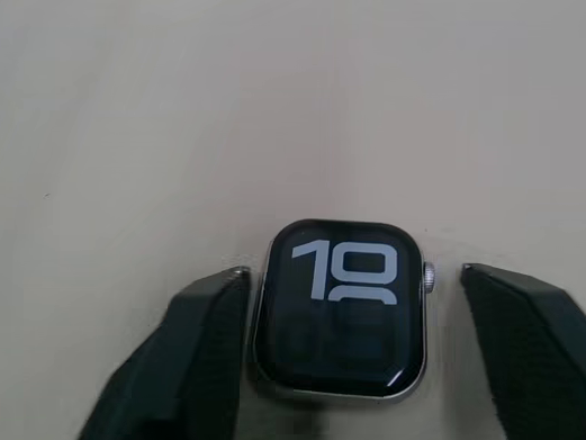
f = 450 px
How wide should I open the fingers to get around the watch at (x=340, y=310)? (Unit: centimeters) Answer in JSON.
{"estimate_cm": 3.6}
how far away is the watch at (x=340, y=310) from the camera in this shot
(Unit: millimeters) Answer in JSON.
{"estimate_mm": 94}
